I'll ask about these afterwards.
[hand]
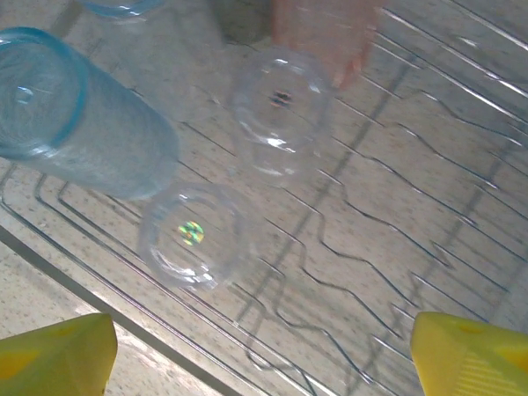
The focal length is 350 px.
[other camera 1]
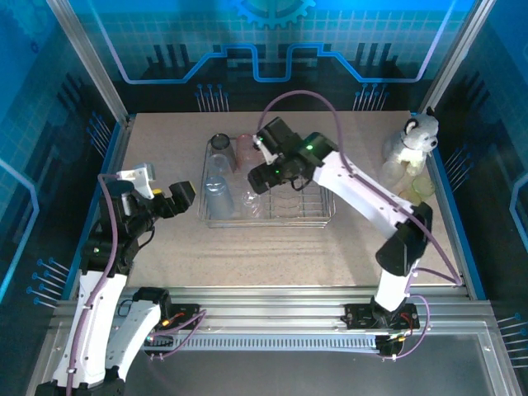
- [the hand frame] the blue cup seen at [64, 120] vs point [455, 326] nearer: Point [455, 326]
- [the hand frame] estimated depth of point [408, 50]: 32.8 centimetres
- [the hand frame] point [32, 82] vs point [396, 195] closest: Point [32, 82]
